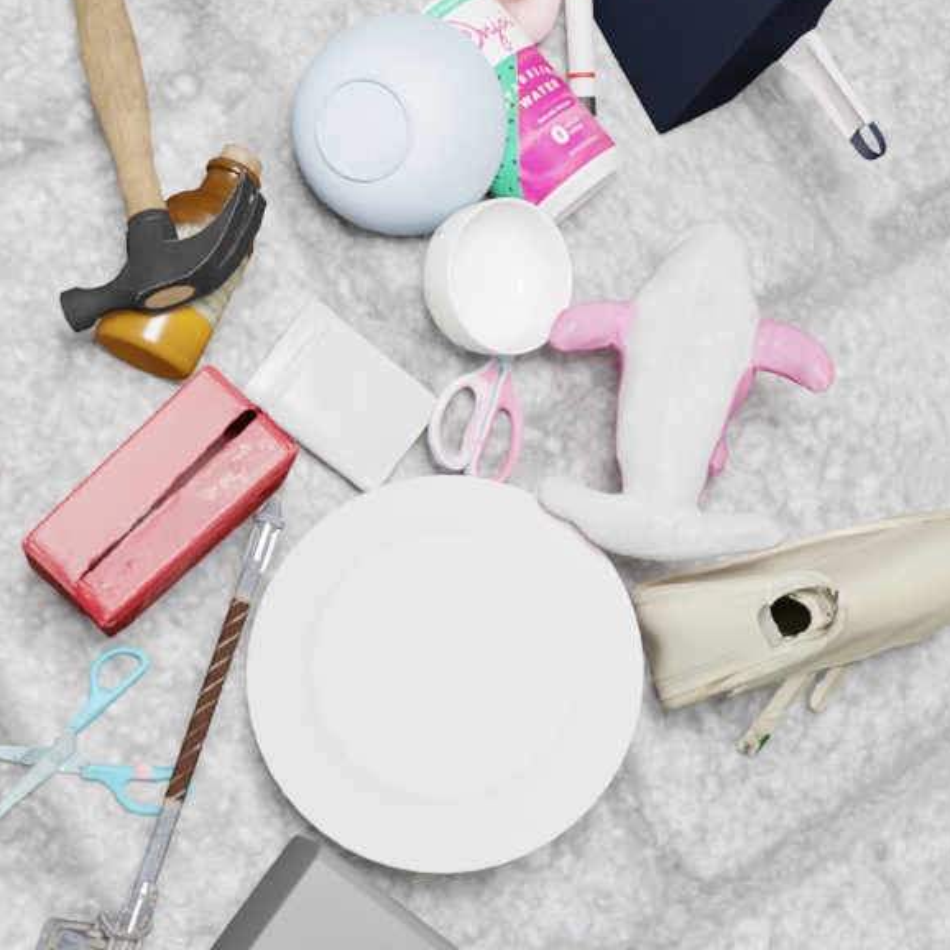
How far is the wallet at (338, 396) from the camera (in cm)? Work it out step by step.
Opposite edges: (277, 341), (410, 449)
True span ≈ 11.4 cm
Span in the image = √((410 - 277)² + (449 - 341)²) = 171 px
Focal length ≈ 1510 px
Depth = focal length × true span / span in the image = 1510 × 11.4 / 171 = 100.7 cm
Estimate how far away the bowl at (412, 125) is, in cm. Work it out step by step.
Opposite edges: (398, 13), (400, 237)
True span ≈ 14.7 cm
Span in the image = √((400 - 398)² + (237 - 13)²) = 224 px
Depth = focal length × true span / span in the image = 1510 × 14.7 / 224 = 99.1 cm
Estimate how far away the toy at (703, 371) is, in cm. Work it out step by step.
Opposite edges: (695, 226), (693, 562)
True span ≈ 22.5 cm
Span in the image = √((695 - 693)² + (562 - 226)²) = 336 px
Depth = focal length × true span / span in the image = 1510 × 22.5 / 336 = 101.1 cm
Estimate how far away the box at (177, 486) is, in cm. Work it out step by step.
Opposite edges: (65, 598), (260, 410)
True span ≈ 16.4 cm
Span in the image = √((260 - 65)² + (598 - 410)²) = 271 px
Depth = focal length × true span / span in the image = 1510 × 16.4 / 271 = 91.4 cm
